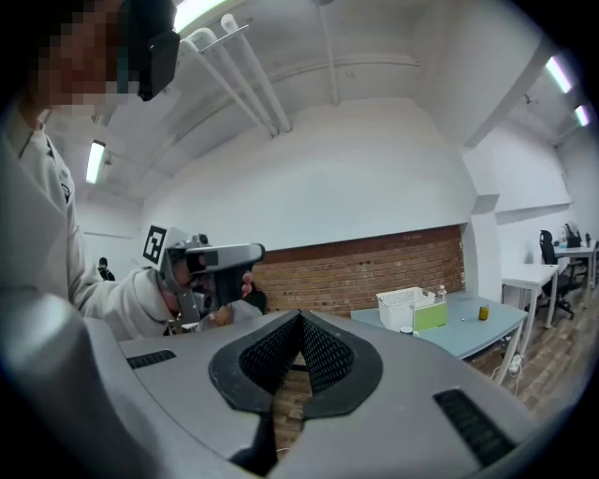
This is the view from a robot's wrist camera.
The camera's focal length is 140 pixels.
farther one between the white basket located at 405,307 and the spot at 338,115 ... The spot at 338,115
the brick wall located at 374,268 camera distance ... 117 centimetres
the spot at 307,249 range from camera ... 134 centimetres
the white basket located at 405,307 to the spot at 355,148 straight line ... 137 centimetres
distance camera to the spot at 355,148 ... 116 centimetres
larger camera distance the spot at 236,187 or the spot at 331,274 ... The spot at 236,187
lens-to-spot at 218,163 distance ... 163 centimetres
